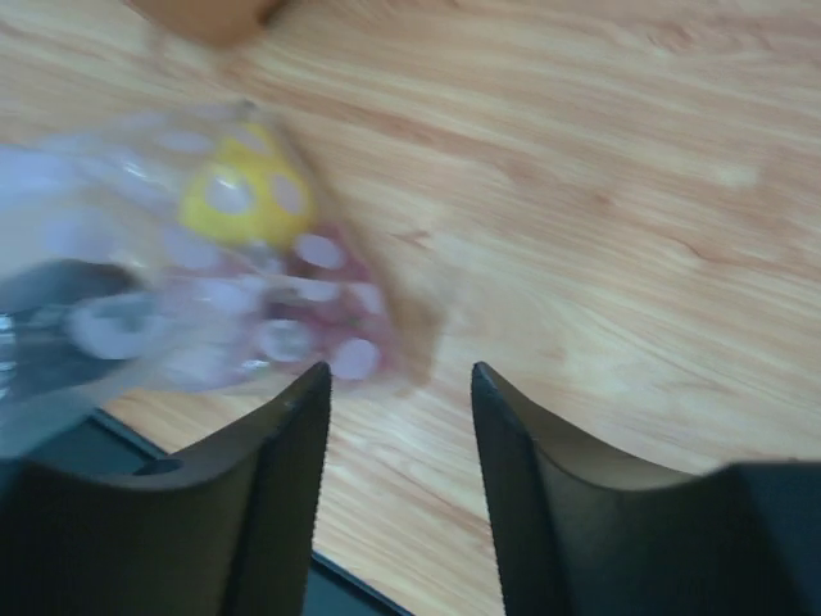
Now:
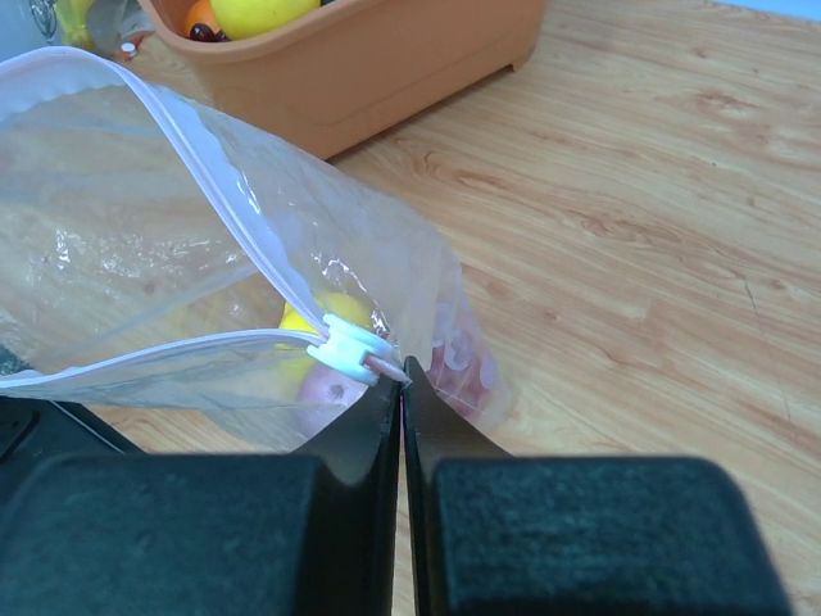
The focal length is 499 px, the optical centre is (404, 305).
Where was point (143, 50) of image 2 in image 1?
out of view
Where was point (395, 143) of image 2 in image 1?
out of view
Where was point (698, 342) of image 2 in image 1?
out of view
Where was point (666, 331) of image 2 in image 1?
[791, 200]
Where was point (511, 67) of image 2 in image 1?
out of view
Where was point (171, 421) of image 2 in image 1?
[156, 396]
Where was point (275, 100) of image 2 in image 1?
out of view
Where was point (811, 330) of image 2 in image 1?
out of view
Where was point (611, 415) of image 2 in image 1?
[699, 341]
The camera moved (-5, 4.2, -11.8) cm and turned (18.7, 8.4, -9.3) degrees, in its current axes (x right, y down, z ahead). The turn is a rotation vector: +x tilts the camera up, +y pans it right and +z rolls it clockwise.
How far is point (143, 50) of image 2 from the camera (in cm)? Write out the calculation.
In image 1: out of view, so can't triangulate
Estimated depth ~ 64.4 cm
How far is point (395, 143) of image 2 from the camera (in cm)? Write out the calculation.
In image 1: out of view, so can't triangulate
Estimated depth ~ 51.7 cm
